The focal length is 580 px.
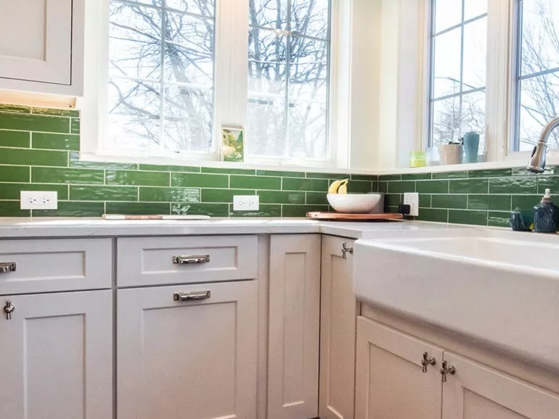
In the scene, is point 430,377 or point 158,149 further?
point 158,149

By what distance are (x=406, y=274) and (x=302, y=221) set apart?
37.6 inches

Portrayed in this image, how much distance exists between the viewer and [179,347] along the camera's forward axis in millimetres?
2216

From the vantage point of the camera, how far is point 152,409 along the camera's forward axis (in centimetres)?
217

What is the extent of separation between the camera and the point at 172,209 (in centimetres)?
277

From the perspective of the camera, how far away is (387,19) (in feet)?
10.3

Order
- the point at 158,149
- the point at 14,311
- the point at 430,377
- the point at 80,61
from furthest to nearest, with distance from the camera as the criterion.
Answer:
the point at 158,149 > the point at 80,61 > the point at 14,311 > the point at 430,377

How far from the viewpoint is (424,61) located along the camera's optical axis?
3.05 m

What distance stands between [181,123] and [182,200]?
389 mm

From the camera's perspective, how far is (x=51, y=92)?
236 cm

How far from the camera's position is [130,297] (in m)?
2.15

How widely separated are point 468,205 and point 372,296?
2.82 feet

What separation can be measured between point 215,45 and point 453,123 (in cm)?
121

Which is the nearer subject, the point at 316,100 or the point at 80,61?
the point at 80,61

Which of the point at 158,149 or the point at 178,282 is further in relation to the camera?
the point at 158,149

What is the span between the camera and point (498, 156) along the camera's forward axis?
7.86 feet

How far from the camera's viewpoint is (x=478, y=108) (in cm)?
261

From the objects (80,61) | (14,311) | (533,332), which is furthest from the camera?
(80,61)

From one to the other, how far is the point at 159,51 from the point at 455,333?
2.05 meters

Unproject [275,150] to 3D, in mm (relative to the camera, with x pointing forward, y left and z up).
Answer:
(3104, 2, 303)

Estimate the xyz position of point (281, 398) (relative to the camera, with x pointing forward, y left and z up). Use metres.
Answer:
(2.36, -0.01, -0.77)

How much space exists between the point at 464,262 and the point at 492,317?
0.16 metres

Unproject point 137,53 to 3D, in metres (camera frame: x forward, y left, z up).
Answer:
(2.87, 0.61, 0.70)
